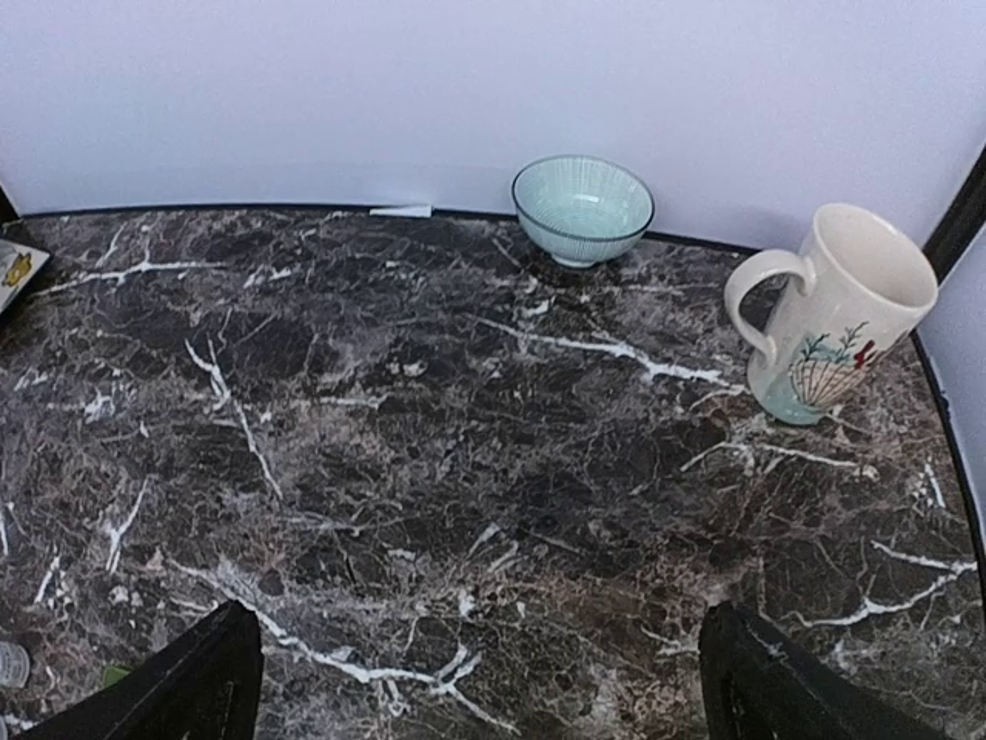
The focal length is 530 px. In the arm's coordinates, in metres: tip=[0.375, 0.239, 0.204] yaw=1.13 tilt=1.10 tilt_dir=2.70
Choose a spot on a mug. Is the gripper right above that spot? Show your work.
Mug: at (860, 289)
Where the gripper would land: (478, 688)
Error right in the picture ≈ 0.204 m
Error up in the picture ≈ 0.159 m
Picture right, in the arm's axes = (cos(yaw), sin(yaw)) = (cos(1.13), sin(1.13)) = (0.427, 0.904)
Picture up, in the arm's axes = (-sin(yaw), cos(yaw)) = (-0.904, 0.427)
Move = error right × picture right + error up × picture up = 0.204 × (0.427, 0.904) + 0.159 × (-0.904, 0.427) = (-0.057, 0.252) m
Target = tip + move = (0.375, 0.239) + (-0.057, 0.252) = (0.318, 0.491) m
Length of the move = √((-0.057)² + 0.252²) = 0.258 m
Lined up (within 0.02 m)? 0.258 ≥ 0.02, so no
